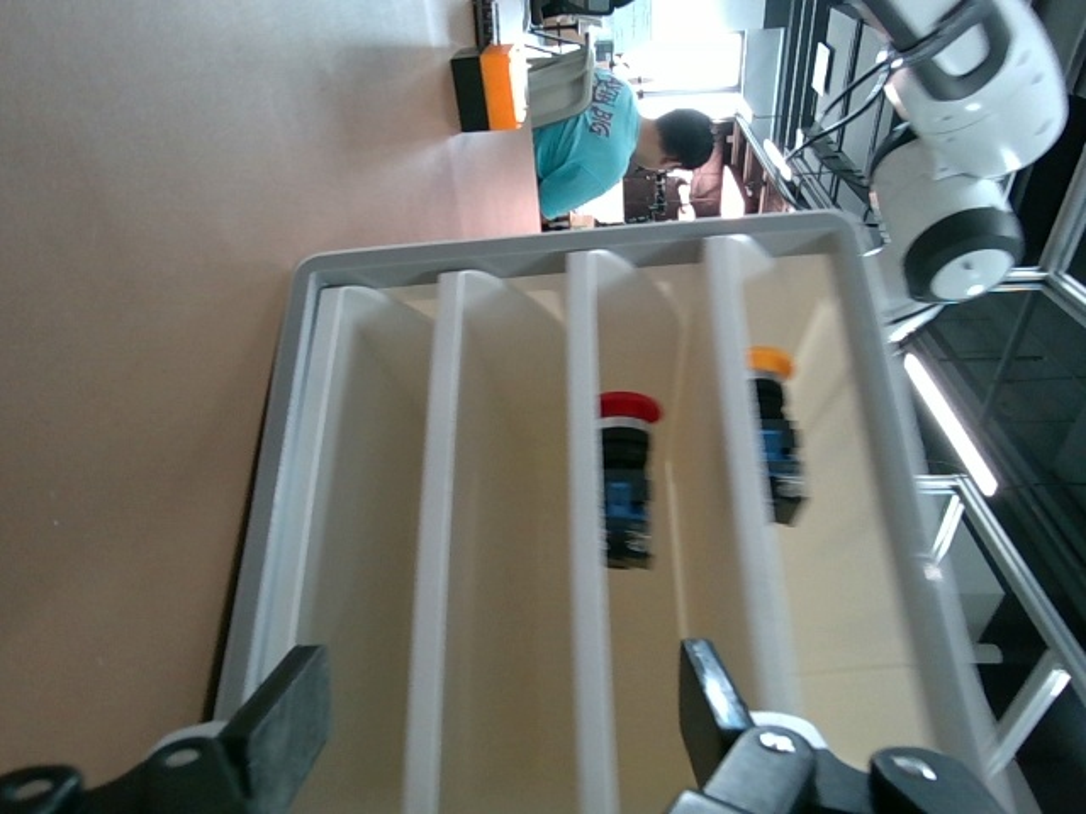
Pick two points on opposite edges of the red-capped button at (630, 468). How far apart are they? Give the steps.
True size ≈ 7.9 cm
Opposite edges: (630, 392), (630, 568)
Apparent size = 568 - 392 = 176 px
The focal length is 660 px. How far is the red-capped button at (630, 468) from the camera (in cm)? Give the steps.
Depth = focal length * true size / apparent size = 660 * 7.9 / 176 = 29.6 cm
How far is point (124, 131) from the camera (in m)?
0.226
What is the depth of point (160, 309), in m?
0.241
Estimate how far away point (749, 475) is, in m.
0.265
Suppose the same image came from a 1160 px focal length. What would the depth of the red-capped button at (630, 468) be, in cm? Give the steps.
Depth = focal length * true size / apparent size = 1160 * 7.9 / 176 = 52.1 cm
